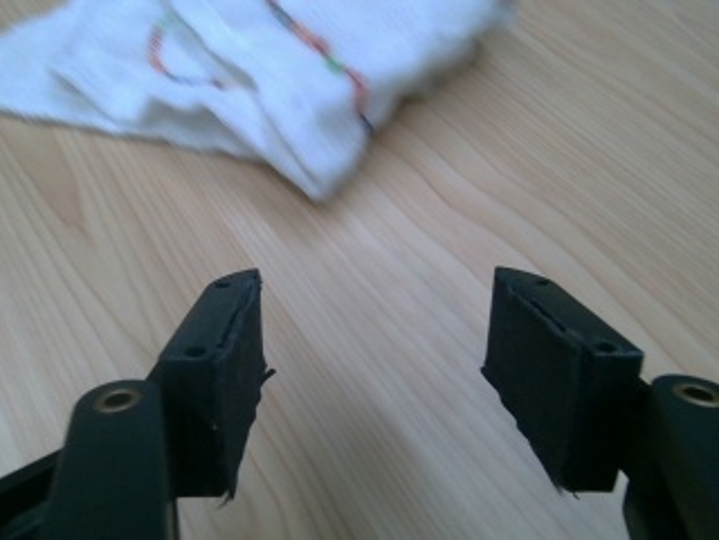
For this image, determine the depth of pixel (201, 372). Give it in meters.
0.067
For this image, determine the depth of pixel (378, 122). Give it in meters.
0.179
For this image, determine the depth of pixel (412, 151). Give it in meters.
0.183
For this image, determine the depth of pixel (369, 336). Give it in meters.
0.145
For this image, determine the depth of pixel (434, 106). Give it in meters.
0.198
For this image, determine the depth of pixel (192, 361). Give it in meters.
0.067
